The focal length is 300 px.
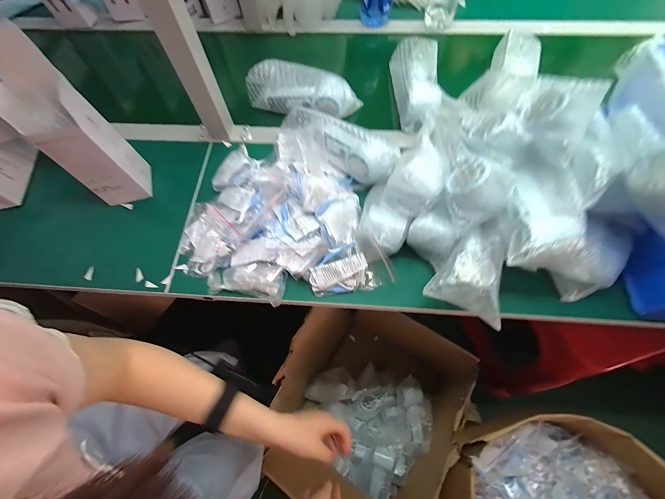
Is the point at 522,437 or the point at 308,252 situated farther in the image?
the point at 522,437

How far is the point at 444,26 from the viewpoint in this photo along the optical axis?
2.283 feet

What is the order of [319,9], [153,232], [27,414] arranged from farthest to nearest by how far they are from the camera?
[319,9]
[153,232]
[27,414]

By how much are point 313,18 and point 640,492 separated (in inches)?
52.32

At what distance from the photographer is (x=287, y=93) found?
1.872 feet

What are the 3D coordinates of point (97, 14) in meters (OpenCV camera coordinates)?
(-0.567, -0.565, 0.723)

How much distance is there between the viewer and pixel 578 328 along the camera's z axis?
0.806m

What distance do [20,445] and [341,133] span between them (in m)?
0.470

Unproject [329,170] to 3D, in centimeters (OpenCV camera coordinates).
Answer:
(-0.5, -12.9, 49.0)

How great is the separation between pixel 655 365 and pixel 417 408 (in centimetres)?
81.0

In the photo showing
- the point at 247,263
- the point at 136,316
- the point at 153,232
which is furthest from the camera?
the point at 136,316

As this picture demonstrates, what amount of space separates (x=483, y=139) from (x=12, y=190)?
2.493ft

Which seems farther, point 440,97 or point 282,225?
point 440,97

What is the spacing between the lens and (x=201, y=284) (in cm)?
45.6

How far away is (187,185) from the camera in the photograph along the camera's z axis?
1.761ft

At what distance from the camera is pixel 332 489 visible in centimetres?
57.8

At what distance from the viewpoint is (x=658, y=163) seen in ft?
1.044

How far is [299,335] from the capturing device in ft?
2.769

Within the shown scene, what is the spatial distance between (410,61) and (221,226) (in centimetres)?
46.3

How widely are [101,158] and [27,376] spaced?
0.366m

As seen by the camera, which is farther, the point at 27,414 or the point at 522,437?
the point at 522,437

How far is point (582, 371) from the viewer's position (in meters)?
0.778

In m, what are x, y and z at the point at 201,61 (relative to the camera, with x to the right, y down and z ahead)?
(-0.197, -0.281, 0.451)
